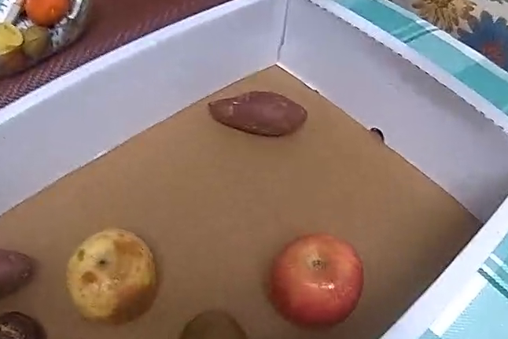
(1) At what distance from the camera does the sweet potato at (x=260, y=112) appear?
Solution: 0.435 meters.
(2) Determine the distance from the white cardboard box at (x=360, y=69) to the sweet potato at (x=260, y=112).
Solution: 0.104 meters.
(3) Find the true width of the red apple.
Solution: 0.064 meters.
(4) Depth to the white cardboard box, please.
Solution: 0.432 meters.
